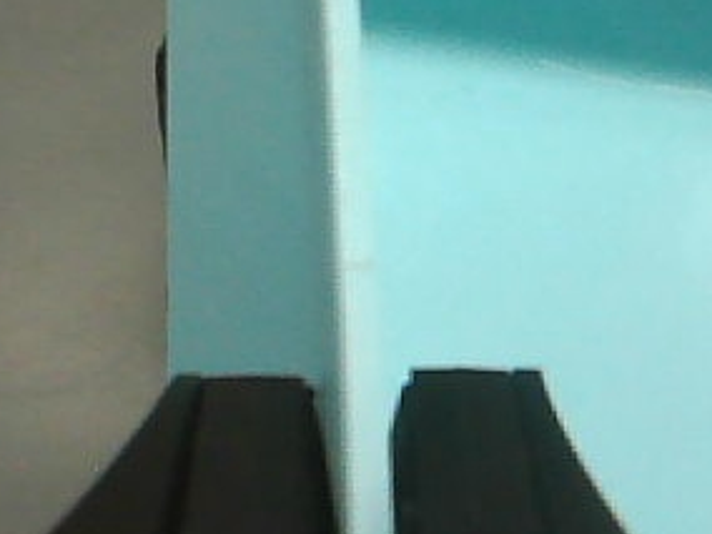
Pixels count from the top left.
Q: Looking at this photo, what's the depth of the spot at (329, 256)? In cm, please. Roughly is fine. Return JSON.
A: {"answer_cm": 11}
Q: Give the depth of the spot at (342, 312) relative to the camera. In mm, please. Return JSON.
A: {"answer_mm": 111}
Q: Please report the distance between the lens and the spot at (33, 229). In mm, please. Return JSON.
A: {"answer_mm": 1739}
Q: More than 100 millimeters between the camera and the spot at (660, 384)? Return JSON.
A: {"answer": true}
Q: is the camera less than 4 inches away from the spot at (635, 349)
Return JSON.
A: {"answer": false}
